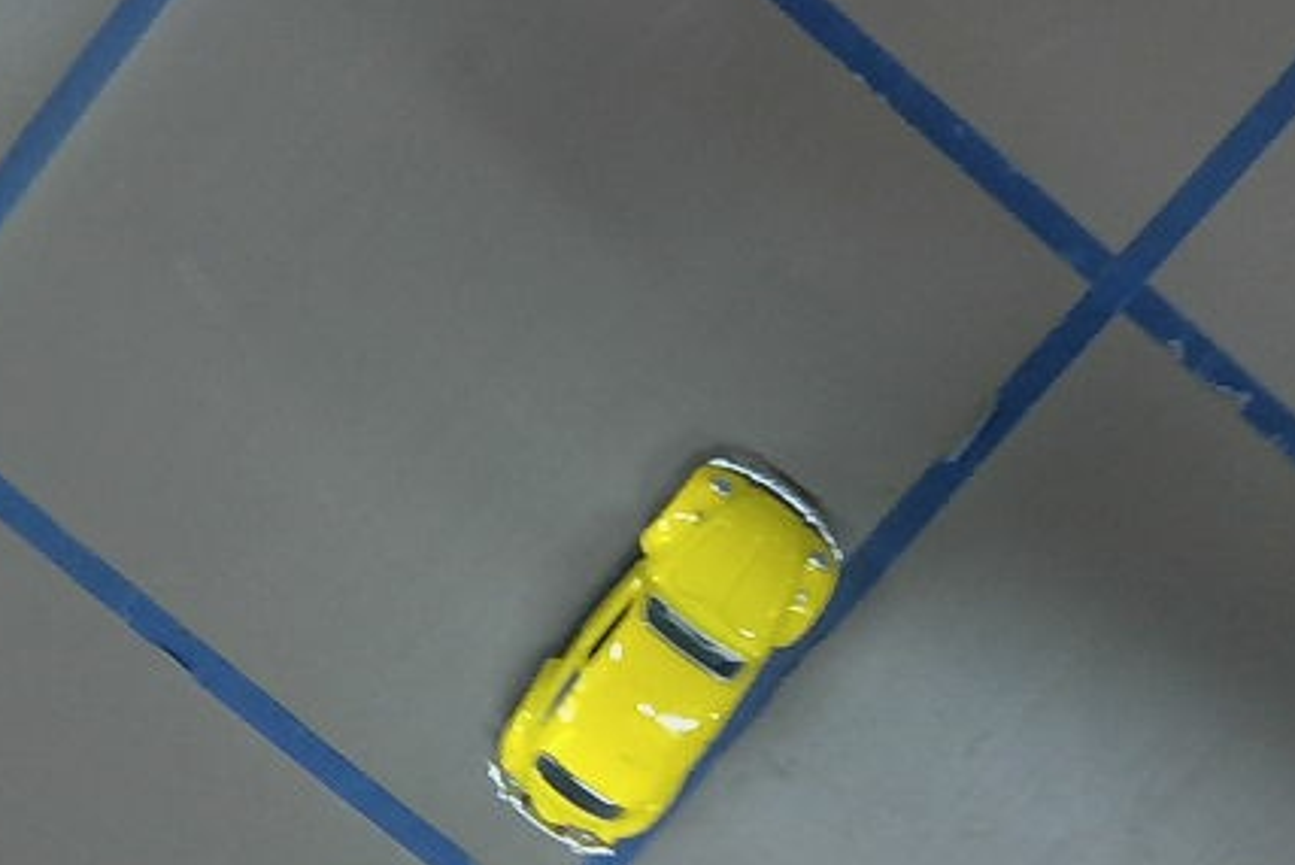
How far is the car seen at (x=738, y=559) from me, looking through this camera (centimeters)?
Around 35.2 centimeters

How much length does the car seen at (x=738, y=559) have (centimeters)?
Around 11.2 centimeters

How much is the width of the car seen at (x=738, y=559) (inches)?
Around 1.8 inches

